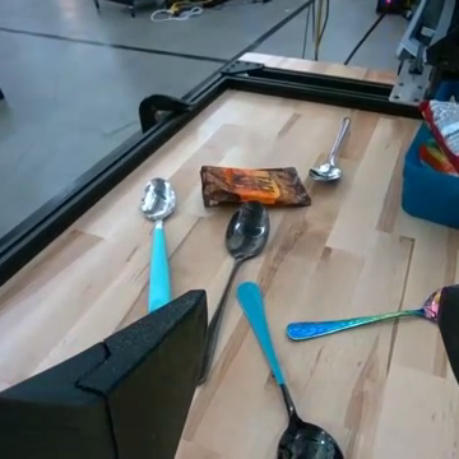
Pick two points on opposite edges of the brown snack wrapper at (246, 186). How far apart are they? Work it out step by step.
Actual span ~ 12.2 cm
Edge pixels: (203, 186), (304, 186)
Span in the image = 304 - 203 = 101 px
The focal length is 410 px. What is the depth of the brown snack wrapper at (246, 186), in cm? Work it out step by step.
Depth = focal length * actual span / span in the image = 410 * 12.2 / 101 = 49.5 cm
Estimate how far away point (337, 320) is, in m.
0.362
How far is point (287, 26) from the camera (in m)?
3.966
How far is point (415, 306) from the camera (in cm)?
37.4
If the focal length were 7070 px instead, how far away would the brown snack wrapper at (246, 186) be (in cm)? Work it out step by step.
Depth = focal length * actual span / span in the image = 7070 * 12.2 / 101 = 854.0 cm
